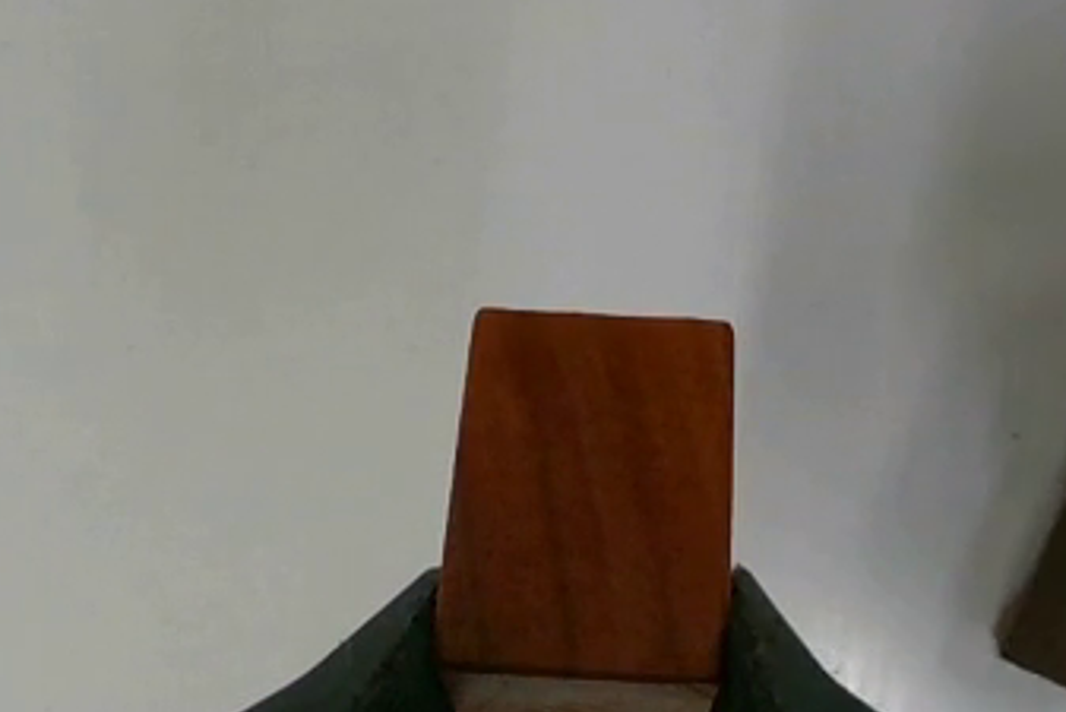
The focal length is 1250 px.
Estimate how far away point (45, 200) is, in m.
0.385
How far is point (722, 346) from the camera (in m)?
0.138
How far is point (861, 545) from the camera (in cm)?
33.2
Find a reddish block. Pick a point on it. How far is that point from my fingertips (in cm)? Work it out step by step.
Where the fingertips would meet: pixel (581, 596), depth ≈ 14.9 cm
Reddish block: pixel (589, 507), depth ≈ 13.0 cm
Forward = object depth - fingertip depth = 13.0 - 14.9 = -1.9 cm
Right of the fingertips ≈ 0.2 cm
Down from the fingertips ≈ -1.1 cm
Straight-line distance = √(forward² + right² + down²) = √((-1.9)² + 0.2² + (-1.1)²) = 2.2 cm
